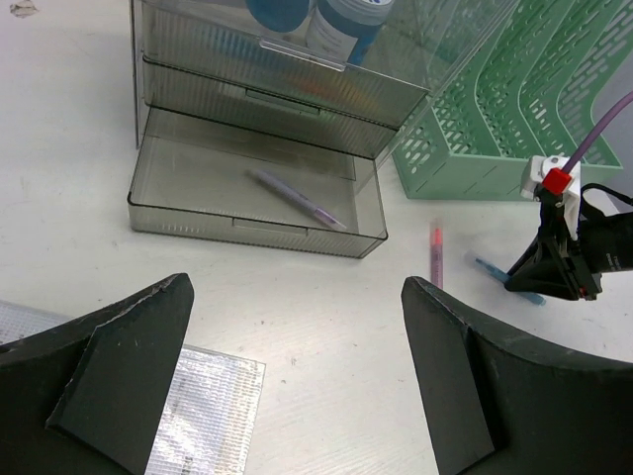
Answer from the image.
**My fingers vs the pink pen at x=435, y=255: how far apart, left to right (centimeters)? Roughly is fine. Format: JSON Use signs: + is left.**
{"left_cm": -16}

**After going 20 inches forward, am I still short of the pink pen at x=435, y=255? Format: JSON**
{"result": false}

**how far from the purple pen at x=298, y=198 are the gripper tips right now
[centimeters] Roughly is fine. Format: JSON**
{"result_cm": 29}

